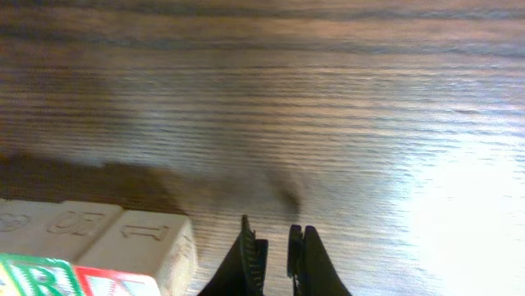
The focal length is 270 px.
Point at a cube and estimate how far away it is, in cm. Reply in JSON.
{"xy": [144, 247], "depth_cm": 9.6}
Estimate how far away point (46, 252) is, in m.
0.091
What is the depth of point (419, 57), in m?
0.074
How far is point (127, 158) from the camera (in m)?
0.105
